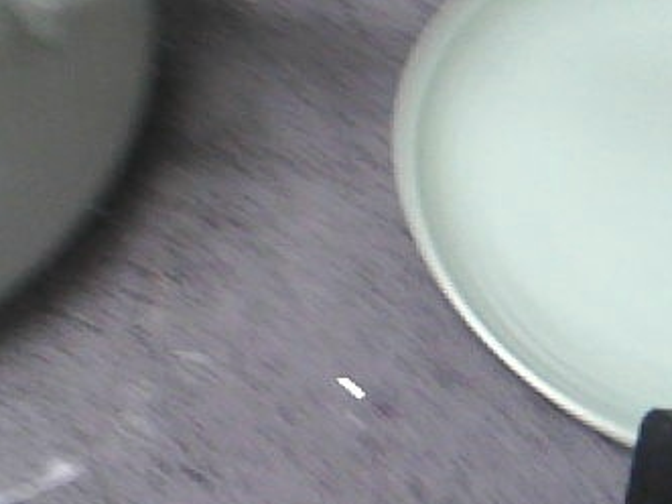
Query: Should you shift left or right to be lined up with the green plate near [666, 124]?
Result: Measured against the claw, the green plate near [666, 124] lies right.
Query: Along the gripper's axis, how far is the green plate near [666, 124] ahead of the jaws, in m?
Result: Ignoring sideways offset, the green plate near [666, 124] is ahead of the fingertips along the gripper's pointing direction by 0.237 meters.
